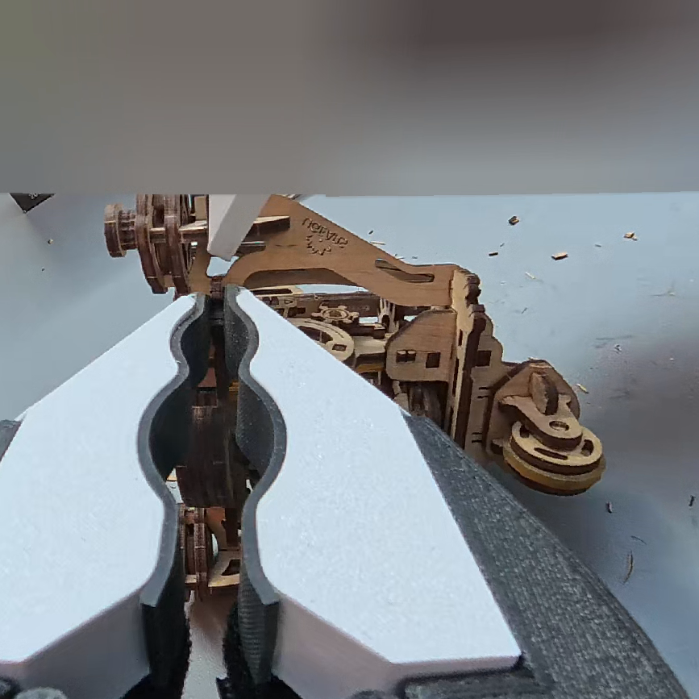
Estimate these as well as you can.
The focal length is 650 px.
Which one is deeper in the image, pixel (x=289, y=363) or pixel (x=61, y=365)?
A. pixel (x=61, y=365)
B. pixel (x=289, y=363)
A.
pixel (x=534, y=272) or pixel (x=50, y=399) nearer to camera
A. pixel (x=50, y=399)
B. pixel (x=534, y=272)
A.
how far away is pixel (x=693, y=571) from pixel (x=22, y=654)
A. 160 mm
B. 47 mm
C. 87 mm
A.
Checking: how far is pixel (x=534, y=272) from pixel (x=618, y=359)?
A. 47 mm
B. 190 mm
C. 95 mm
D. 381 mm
A.
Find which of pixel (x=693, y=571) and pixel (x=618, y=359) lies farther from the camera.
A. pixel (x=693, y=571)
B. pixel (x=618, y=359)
B.
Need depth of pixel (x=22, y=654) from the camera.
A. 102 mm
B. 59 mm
B.
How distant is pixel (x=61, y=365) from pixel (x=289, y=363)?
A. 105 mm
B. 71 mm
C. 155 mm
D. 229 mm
D.
